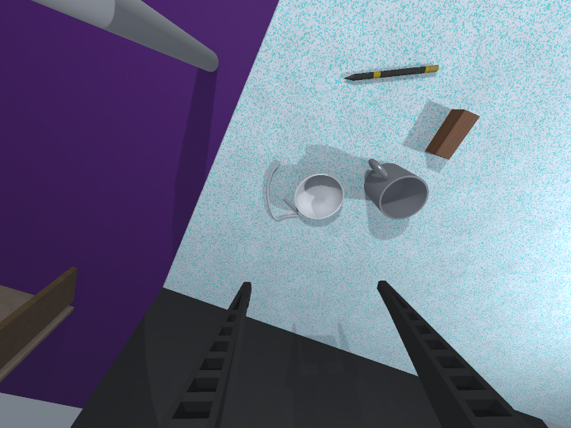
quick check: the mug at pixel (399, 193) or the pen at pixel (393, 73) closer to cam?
Comparing the mug at pixel (399, 193) with the pen at pixel (393, 73), the nearer to the camera is the pen.

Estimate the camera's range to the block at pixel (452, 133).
Along the camera's viewing axis, the block at pixel (452, 133) is 13 inches out.

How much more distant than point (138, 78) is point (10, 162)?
Measured from the camera, point (10, 162) sits behind point (138, 78) by 8 inches.

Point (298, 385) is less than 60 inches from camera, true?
Yes

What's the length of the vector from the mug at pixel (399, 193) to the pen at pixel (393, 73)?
Between the mug at pixel (399, 193) and the pen at pixel (393, 73), the distance is 8 inches.

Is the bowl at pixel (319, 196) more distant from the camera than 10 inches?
Yes

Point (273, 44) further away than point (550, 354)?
No

